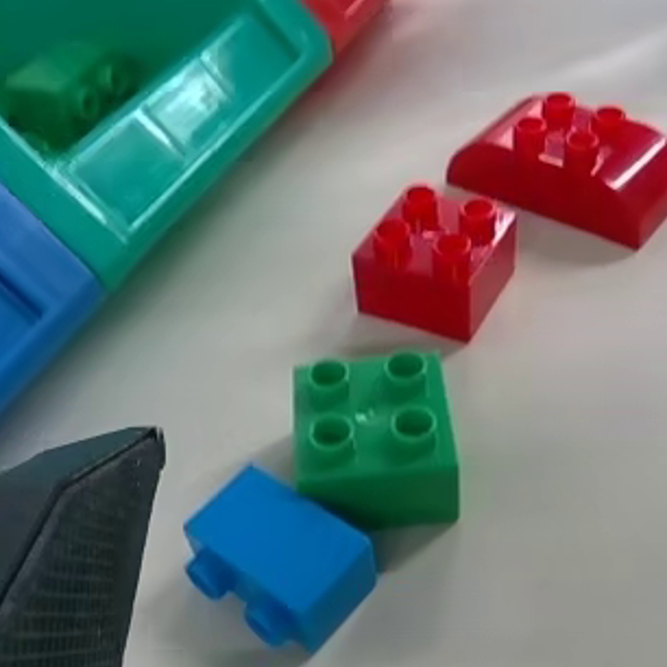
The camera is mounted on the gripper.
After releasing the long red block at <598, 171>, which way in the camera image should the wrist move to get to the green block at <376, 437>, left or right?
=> left
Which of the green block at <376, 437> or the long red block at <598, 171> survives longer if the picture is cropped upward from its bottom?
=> the long red block
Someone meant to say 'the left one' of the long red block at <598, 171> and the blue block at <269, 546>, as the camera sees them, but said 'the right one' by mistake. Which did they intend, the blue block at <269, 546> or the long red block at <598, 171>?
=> the blue block
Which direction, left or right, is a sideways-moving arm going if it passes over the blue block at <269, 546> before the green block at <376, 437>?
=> right
